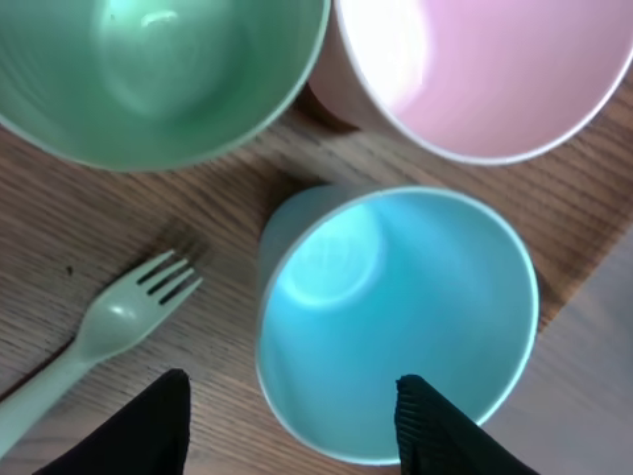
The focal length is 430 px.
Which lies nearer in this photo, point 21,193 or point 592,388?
point 21,193

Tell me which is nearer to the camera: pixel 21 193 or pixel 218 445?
pixel 21 193

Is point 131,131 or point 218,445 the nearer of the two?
point 131,131

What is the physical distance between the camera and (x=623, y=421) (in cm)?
25.5

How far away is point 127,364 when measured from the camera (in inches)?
7.12

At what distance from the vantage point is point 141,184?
0.165 m

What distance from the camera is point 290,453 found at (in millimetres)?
210

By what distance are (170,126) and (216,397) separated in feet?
0.399

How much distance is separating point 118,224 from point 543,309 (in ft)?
0.679

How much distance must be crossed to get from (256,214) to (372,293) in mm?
58

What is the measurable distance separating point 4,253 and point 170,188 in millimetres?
69

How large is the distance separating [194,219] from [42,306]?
0.232ft

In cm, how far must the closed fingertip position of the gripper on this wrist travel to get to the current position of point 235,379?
10.8

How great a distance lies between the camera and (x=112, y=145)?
0.099 meters

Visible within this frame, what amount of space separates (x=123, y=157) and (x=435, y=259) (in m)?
0.104

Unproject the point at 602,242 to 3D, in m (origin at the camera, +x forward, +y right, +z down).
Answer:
(0.221, 0.144, 0.002)

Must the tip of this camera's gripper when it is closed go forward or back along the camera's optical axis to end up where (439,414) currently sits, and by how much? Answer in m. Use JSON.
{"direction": "back", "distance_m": 0.021}

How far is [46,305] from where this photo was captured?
167 mm

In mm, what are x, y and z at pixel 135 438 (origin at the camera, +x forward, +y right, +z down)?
(63, -28, 31)

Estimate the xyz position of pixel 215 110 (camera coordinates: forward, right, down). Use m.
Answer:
(0.154, -0.037, -0.046)

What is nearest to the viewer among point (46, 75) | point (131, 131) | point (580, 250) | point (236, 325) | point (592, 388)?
point (46, 75)

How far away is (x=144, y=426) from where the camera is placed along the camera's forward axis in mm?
67

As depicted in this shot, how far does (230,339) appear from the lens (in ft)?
0.620

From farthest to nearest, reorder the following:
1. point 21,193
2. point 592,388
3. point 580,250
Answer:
point 592,388 > point 580,250 > point 21,193

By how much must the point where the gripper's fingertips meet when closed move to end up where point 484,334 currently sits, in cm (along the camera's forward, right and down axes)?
(3.3, 5.5, -0.5)

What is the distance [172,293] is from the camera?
0.176 m

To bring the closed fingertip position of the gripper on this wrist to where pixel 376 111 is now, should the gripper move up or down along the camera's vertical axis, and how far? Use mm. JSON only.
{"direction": "up", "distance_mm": 63}
